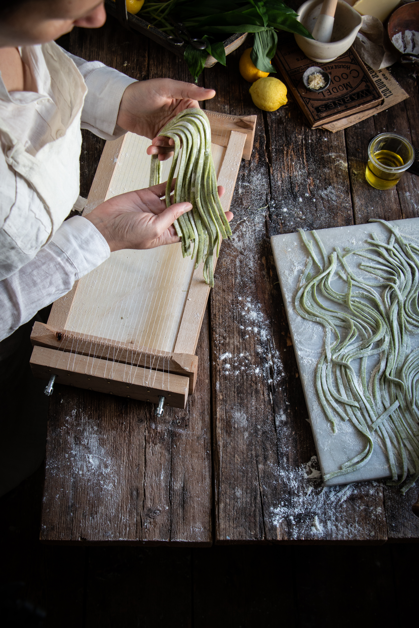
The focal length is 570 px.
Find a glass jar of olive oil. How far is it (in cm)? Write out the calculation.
Pixel: (387, 160)
Endpoints: (375, 187), (400, 135)
Apparent size = sqrt((400 - 375)^2 + (187 - 135)^2) = 58 px
Real size ≈ 9.4 cm
Depth = focal length * real size / apparent size = 570 * 9.4 / 58 = 92.4 cm
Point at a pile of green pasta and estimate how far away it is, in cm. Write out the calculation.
Pixel: (195, 188)
Endpoints: (182, 111), (211, 286)
Apparent size = sqrt((211 - 182)^2 + (286 - 111)^2) = 177 px
Real size ≈ 24.2 cm
Depth = focal length * real size / apparent size = 570 * 24.2 / 177 = 77.9 cm
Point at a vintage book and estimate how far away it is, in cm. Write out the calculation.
Pixel: (340, 87)
Endpoints: (274, 62), (378, 105)
Apparent size = sqrt((378 - 274)^2 + (105 - 62)^2) = 113 px
Real size ≈ 19.1 cm
Depth = focal length * real size / apparent size = 570 * 19.1 / 113 = 96.3 cm
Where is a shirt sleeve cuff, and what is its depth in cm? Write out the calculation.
Pixel: (104, 100)
Endpoints: (101, 137), (106, 66)
Apparent size = sqrt((106 - 101)^2 + (137 - 66)^2) = 71 px
Real size ≈ 9.8 cm
Depth = focal length * real size / apparent size = 570 * 9.8 / 71 = 78.7 cm
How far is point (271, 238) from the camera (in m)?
0.884
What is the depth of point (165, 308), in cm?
79.6
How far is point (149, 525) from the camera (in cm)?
75.4
